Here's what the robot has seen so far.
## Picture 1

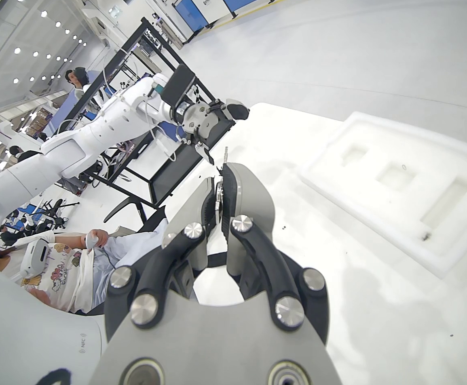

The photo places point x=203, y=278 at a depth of 0.540 meters.
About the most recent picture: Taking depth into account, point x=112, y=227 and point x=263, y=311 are 3.009 meters apart.
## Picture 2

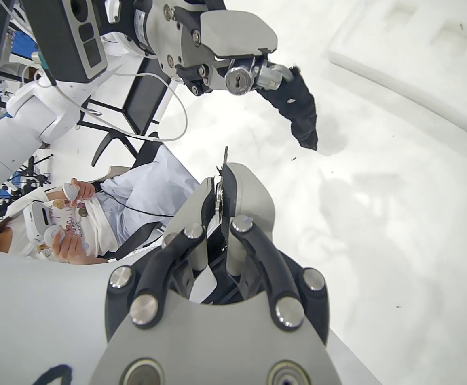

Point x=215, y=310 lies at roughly 0.062 meters from the camera.
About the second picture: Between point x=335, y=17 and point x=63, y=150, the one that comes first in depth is point x=335, y=17.
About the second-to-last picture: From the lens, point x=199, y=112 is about 0.398 meters away.
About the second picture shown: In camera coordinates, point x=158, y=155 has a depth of 0.682 meters.
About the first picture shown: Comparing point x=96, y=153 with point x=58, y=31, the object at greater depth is point x=58, y=31.
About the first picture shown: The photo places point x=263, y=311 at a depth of 0.063 meters.
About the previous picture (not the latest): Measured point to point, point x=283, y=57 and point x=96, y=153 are 2.190 meters apart.
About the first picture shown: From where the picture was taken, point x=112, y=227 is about 2.542 meters away.
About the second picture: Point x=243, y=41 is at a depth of 0.118 meters.
